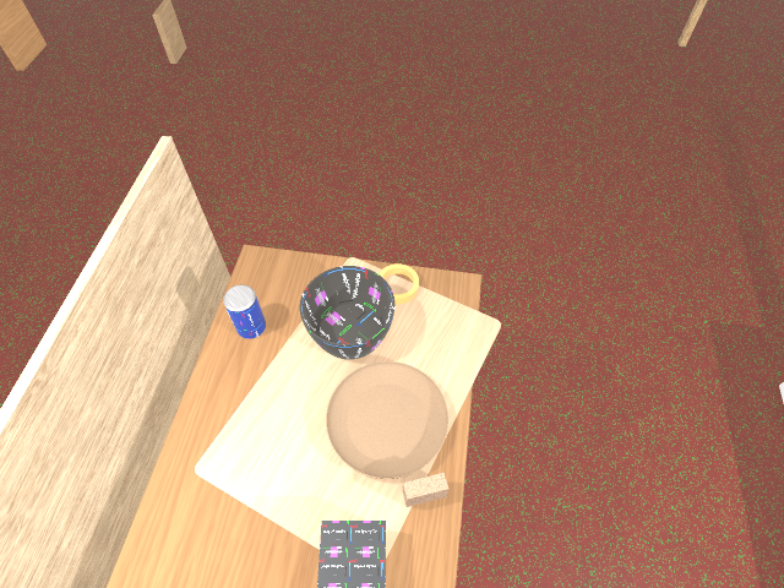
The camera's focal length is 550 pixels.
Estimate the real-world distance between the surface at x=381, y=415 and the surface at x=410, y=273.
0.35 meters

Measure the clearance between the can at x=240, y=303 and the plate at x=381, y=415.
0.22 meters

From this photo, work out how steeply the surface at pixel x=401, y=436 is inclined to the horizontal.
0°

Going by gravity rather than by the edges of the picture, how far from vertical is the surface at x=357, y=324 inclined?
90°

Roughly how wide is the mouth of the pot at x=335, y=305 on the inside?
0.19 meters

